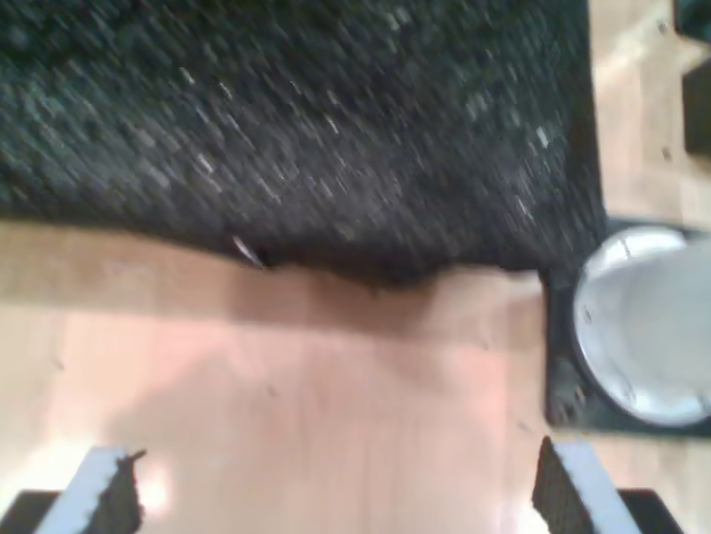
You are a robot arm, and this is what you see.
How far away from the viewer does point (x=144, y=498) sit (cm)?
35.8 centimetres.

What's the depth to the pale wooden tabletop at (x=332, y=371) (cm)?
39.5 centimetres.

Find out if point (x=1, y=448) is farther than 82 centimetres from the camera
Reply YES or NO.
NO.

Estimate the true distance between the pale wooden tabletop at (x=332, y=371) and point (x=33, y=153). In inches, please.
7.5 inches.

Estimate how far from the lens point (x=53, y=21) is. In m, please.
0.309 metres.

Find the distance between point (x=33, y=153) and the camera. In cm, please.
29.9 centimetres.

